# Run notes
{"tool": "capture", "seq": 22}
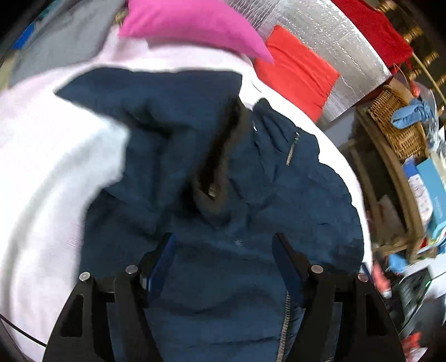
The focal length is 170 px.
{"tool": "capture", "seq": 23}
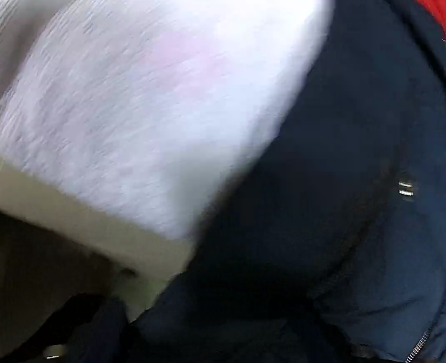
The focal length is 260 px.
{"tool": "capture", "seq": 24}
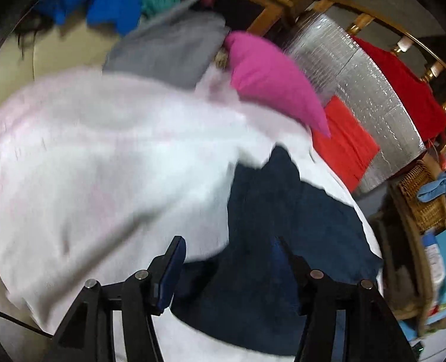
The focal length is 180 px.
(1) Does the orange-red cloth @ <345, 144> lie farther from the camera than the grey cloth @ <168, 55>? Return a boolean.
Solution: True
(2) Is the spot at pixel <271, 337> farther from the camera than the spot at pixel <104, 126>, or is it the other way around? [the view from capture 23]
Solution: The spot at pixel <271, 337>.
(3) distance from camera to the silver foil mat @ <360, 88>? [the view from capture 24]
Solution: Approximately 25.9 inches.
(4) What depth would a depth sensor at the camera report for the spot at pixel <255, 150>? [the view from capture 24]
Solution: Approximately 14.8 inches.
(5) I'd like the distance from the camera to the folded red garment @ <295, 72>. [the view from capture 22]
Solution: Approximately 21.9 inches.
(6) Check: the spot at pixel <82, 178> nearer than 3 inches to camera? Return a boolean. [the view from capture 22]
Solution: False
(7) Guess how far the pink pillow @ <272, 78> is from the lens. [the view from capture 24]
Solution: Approximately 14.5 inches.
